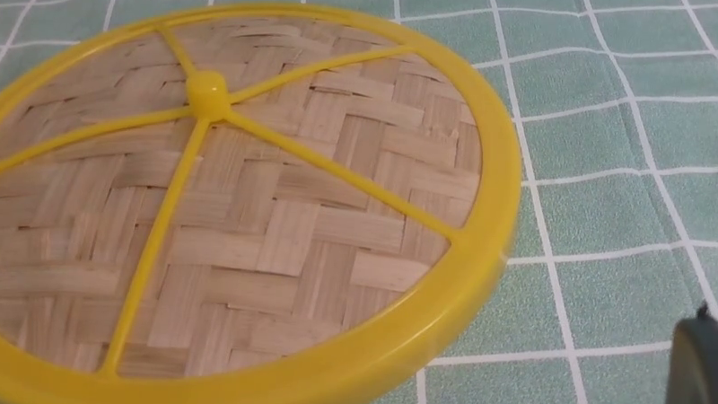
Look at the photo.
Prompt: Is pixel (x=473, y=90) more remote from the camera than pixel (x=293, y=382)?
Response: Yes.

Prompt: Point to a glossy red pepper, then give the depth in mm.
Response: No glossy red pepper in view, so I can't say.

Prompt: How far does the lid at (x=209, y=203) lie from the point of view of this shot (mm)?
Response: Its depth is about 268 mm.

